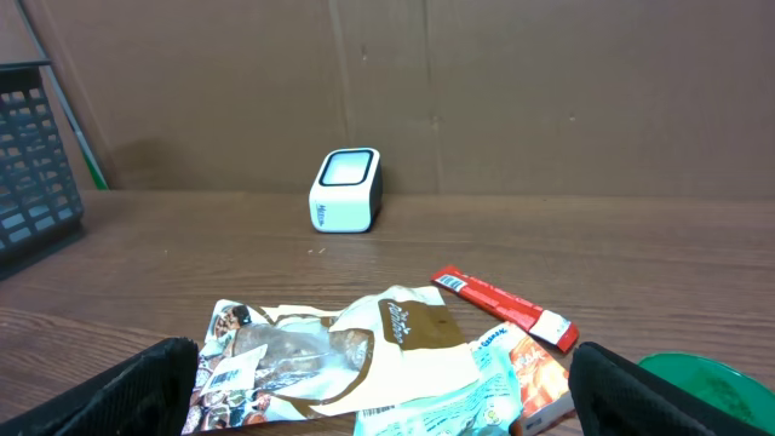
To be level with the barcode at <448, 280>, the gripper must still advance 11.2 inches.
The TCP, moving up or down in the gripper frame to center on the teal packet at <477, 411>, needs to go 5.4 inches down.
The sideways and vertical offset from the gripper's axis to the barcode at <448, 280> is 2.7 inches to the right and 6.6 inches down.
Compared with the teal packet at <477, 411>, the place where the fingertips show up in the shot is higher.
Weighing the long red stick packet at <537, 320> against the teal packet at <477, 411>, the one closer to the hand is the teal packet.
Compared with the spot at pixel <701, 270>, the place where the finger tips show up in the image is lower.
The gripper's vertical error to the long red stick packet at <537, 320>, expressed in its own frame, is 6.1 inches down.
